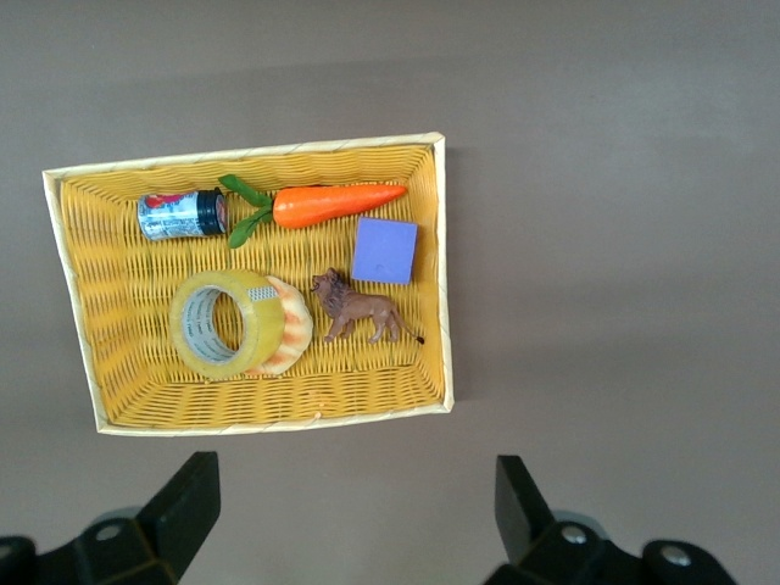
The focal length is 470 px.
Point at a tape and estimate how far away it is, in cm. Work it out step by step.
Pixel: (199, 344)
Edge pixels: (170, 324), (284, 324)
Size in the image = 284 − 170 = 114 px
Real size ≈ 12.0 cm
Distance from the camera = focal length × real size ÷ size in the image = 470 × 12.0 ÷ 114 = 49.5 cm
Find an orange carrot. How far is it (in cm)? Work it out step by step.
Pixel: (299, 206)
Edge pixels: (273, 208), (383, 203)
Size in the image = √((383 − 273)² + (208 − 203)²) = 110 px
Real size ≈ 11.7 cm
Distance from the camera = focal length × real size ÷ size in the image = 470 × 11.7 ÷ 110 = 50.0 cm
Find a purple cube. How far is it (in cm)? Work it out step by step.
Pixel: (385, 243)
Edge pixels: (380, 282), (388, 221)
Size in the image = √((388 − 380)² + (282 − 221)²) = 62 px
Real size ≈ 6.3 cm
Distance from the camera = focal length × real size ÷ size in the image = 470 × 6.3 ÷ 62 = 47.8 cm
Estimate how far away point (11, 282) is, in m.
0.536
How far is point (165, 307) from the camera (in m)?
0.542
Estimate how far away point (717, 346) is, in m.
0.569
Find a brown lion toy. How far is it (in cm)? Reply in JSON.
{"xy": [345, 305], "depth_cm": 51.6}
